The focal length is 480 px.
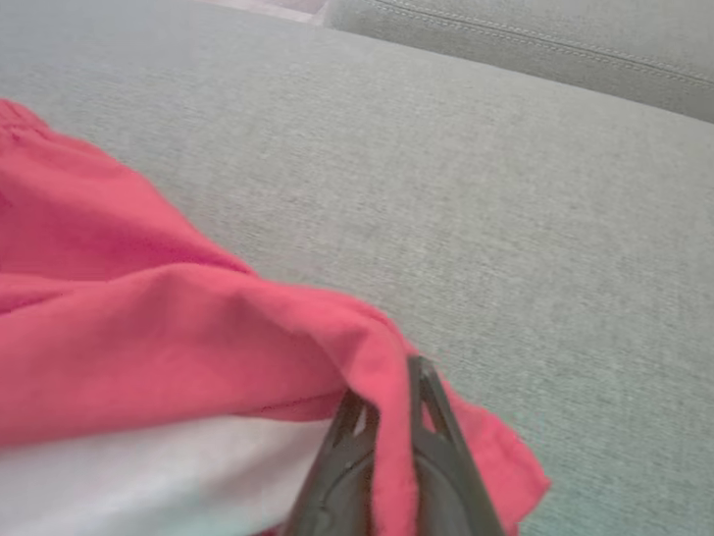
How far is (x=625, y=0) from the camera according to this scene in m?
0.436

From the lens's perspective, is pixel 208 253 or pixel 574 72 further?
pixel 574 72

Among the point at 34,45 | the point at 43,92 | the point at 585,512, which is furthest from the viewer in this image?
the point at 34,45

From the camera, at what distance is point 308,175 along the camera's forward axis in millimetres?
228

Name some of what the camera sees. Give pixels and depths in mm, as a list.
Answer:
- garment [4, 333]: 105 mm

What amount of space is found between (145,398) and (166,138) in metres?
0.172

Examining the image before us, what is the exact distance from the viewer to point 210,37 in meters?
0.320

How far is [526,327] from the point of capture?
0.176m

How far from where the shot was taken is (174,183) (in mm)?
222

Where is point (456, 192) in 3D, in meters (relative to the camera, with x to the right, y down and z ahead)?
(0.045, -0.034, 0.223)

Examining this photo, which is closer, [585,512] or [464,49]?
[585,512]

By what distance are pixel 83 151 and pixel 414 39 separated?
0.359 metres

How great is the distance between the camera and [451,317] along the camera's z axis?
0.179 metres

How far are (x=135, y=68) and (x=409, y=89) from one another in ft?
0.498

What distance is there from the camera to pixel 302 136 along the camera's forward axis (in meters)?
0.246

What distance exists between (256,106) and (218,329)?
7.24 inches

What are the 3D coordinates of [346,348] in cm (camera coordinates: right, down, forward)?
(-0.2, 1.5, 9.1)

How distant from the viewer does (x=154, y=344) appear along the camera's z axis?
106 millimetres
